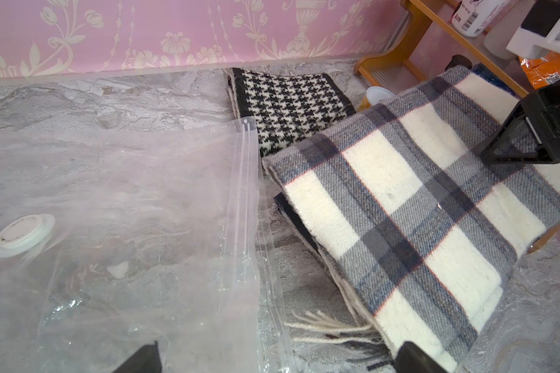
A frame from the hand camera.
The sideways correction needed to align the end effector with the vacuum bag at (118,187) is 8.3 inches to the left.
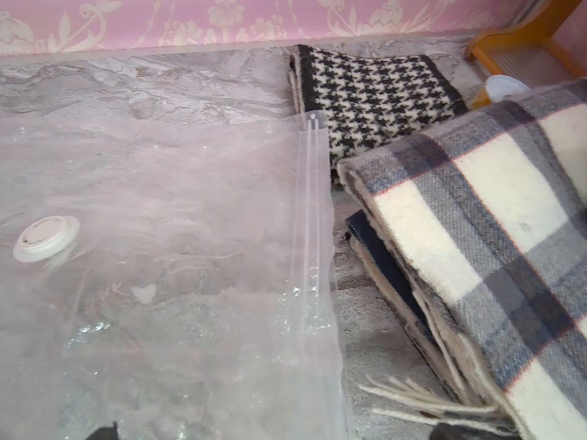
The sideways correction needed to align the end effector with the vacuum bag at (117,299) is 5.5 inches to the left.
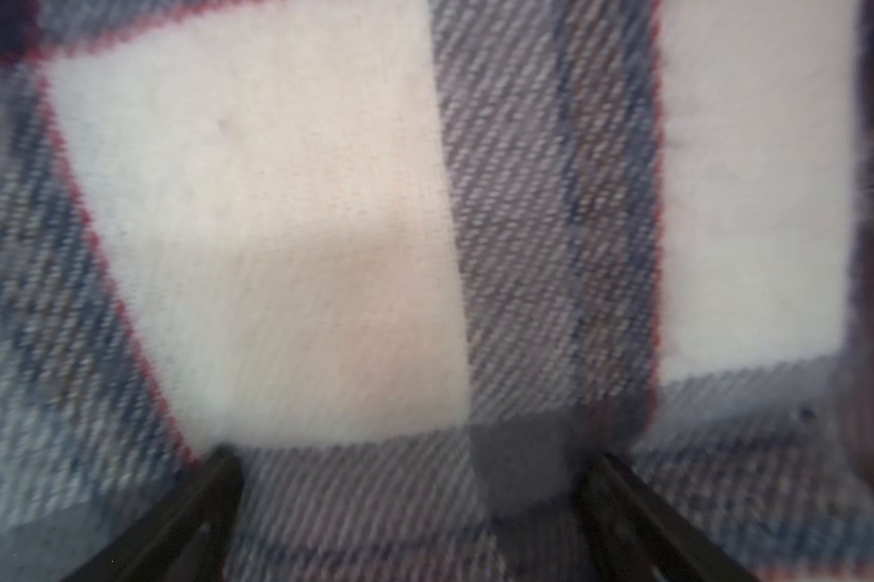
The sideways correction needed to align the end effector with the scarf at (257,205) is 1.3 inches to the left.
